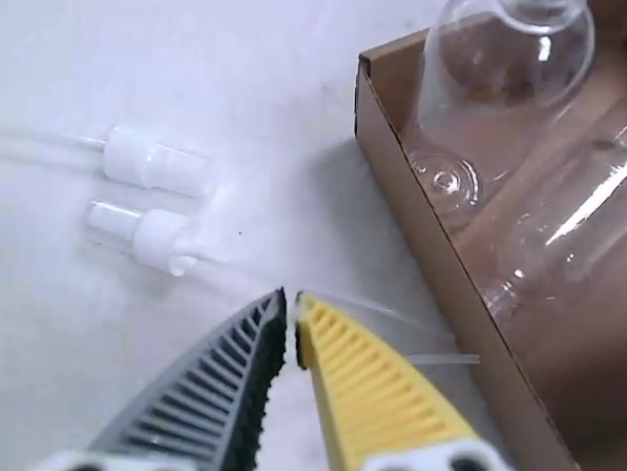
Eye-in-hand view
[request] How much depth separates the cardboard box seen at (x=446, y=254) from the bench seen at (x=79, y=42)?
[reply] 11 centimetres
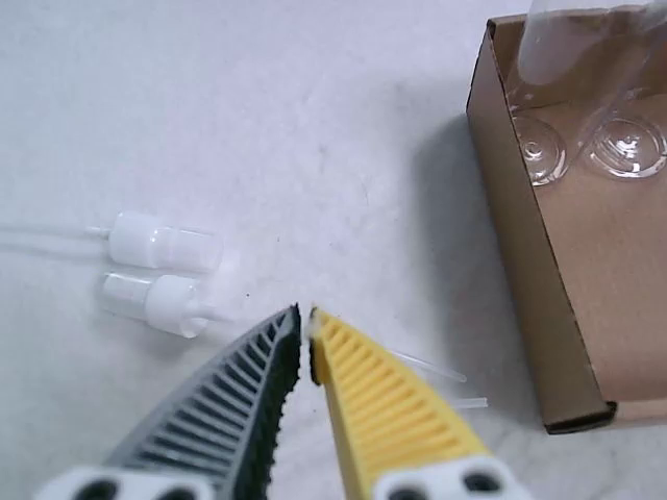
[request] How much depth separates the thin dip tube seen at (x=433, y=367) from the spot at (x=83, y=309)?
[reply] 4 centimetres
